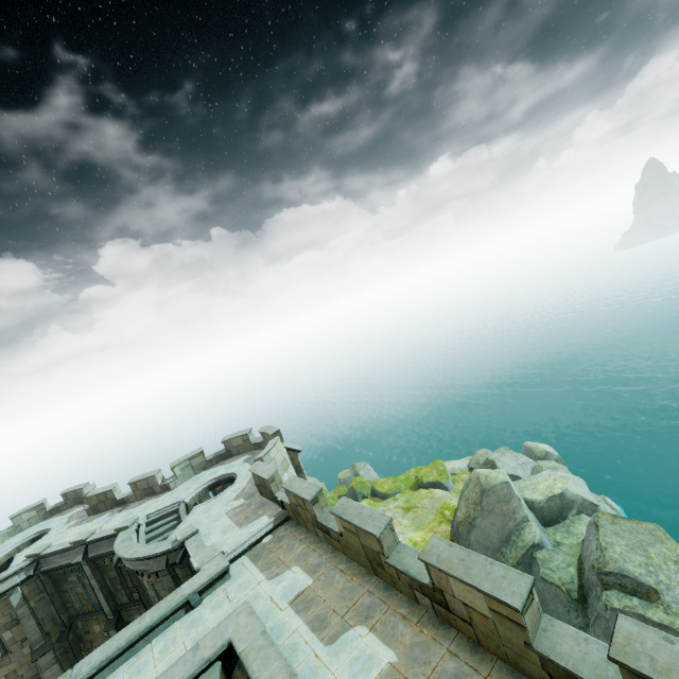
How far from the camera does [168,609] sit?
1112 centimetres

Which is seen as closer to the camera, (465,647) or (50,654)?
(465,647)

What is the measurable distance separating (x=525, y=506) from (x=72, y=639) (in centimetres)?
2905

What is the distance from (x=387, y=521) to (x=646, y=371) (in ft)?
268

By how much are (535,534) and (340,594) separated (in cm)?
1590

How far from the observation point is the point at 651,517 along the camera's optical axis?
3509 cm

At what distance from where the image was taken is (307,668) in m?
8.09

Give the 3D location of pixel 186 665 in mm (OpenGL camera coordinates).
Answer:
(-3941, -8386, -8727)

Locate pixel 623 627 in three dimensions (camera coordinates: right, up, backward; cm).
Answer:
(414, -421, -496)

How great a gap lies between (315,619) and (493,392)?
77.2 meters

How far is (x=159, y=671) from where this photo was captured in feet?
31.6

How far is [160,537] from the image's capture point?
1916 centimetres

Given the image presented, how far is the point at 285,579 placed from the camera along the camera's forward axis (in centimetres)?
1124

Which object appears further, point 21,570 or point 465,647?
point 21,570

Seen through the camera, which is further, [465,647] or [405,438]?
[405,438]

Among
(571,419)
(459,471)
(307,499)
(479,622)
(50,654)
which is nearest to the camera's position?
(479,622)

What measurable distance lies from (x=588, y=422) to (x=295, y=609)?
5488 cm

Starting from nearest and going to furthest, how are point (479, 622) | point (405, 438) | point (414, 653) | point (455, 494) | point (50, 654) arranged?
1. point (479, 622)
2. point (414, 653)
3. point (50, 654)
4. point (455, 494)
5. point (405, 438)

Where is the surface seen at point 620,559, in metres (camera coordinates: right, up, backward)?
(12.92, -10.13, -15.62)

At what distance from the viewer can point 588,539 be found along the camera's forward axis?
1753cm

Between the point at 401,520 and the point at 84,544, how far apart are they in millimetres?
20568

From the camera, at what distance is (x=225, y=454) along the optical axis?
24734 mm

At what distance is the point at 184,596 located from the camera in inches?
450
